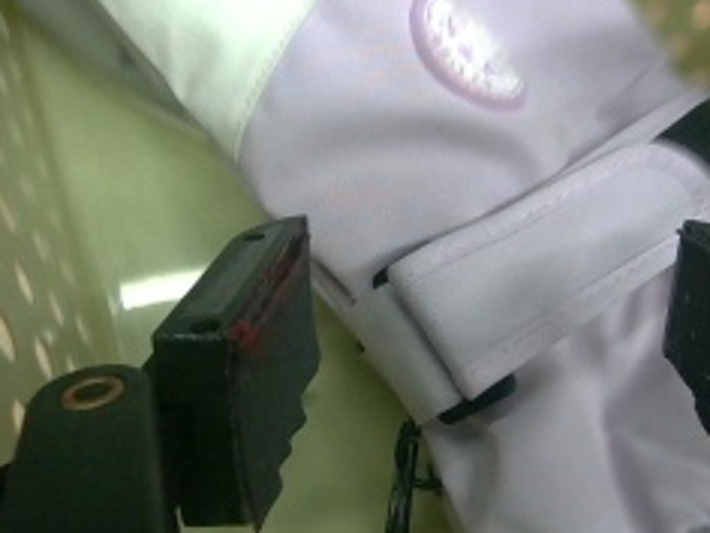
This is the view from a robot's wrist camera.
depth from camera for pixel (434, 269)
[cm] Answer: 10.1cm
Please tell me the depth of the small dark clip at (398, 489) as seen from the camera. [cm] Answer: 16.9cm
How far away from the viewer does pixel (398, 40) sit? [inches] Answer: 5.1in
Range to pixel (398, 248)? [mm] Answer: 113mm
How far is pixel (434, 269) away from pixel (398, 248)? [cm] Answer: 1.3cm
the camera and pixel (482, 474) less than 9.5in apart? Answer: yes
